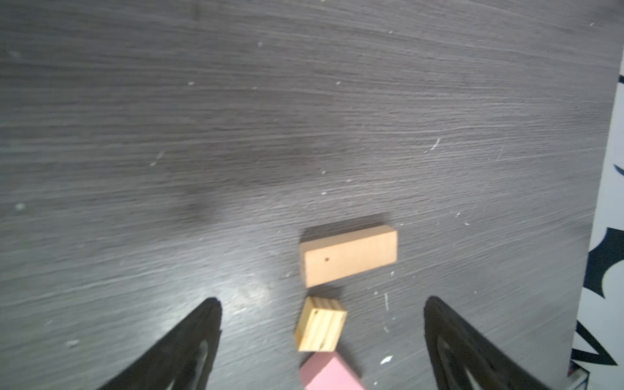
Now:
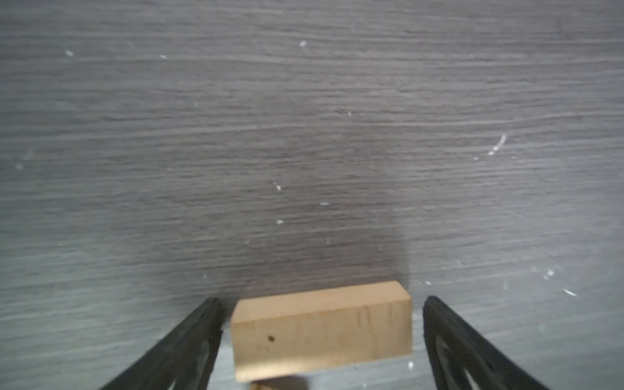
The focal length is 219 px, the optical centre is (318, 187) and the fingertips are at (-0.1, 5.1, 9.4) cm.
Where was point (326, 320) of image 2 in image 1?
[355, 247]
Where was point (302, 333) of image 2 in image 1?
[343, 255]
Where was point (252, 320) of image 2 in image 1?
[317, 250]
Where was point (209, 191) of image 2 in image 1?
[282, 176]
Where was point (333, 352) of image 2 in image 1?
[358, 265]
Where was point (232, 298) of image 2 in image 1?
[296, 243]
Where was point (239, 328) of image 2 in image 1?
[309, 255]
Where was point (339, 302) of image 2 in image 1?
[361, 236]
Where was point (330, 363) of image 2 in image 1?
[356, 270]
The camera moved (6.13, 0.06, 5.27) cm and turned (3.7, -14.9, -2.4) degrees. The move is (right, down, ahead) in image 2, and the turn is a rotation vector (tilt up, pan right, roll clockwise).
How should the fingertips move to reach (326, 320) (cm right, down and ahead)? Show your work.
Match in image 1: (355, 247)
Lens distortion: small
Corrected for the turn = (355, 247) rotated by (-3.7, 14.9, 2.4) degrees = (416, 271)
Disparity in x = 416 − 326 = 90 px
Pixels from centre = 416 − 318 = 98 px
Depth = (focal length × move right − pixels from centre × move ahead) ÷ disparity = (219 × 6.13 − 98 × 5.27) ÷ 90 = (1342.47 − 516.46) ÷ 90 = 826.01 ÷ 90 = 9.2 cm
Right of the camera ≈ 0.3 cm
Down from the camera ≈ 5.2 cm
From the fingertips = (right, down, depth) − fingertips = (0.3, 5.2, 9.2) − (-0.1, 5.1, 9.4) = (0.4, 0.1, -0.2) cm
Between the fingers? yes
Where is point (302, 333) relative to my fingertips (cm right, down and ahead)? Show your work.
Match in image 1: (343, 255)
Lens distortion: small
Corrected for the turn = (343, 255) rotated by (-3.7, 14.9, 2.4) degrees = (402, 278)
Disparity in x = 402 − 302 = 100 px
Pixels from centre = 402 − 318 = 84 px
Depth = (focal length × move right − pixels from centre × move ahead) ÷ disparity = (219 × 6.13 − 84 × 5.27) ÷ 100 = (1342.47 − 442.68) ÷ 100 = 899.79 ÷ 100 = 9.0 cm
Right of the camera ≈ -0.7 cm
Down from the camera ≈ 5.6 cm
From the fingertips = (right, down, depth) − fingertips = (-0.7, 5.6, 9.0) − (-0.1, 5.1, 9.4) = (-0.6, 0.5, -0.4) cm
Between the fingers? yes
